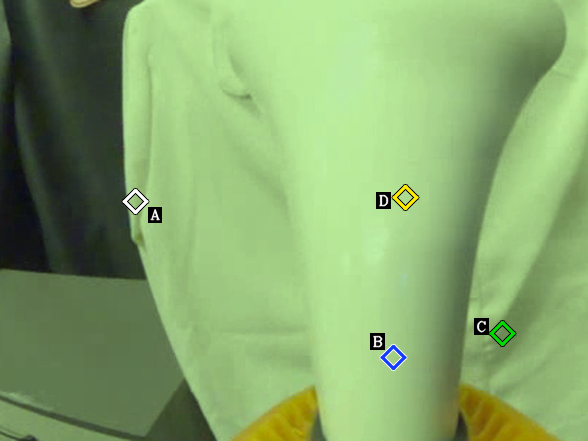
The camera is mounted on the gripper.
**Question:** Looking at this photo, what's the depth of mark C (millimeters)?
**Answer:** 313

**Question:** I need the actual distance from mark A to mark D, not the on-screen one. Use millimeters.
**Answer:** 305

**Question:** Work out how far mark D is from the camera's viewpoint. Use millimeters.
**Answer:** 91

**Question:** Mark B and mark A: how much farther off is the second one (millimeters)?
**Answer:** 263

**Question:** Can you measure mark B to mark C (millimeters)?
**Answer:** 260

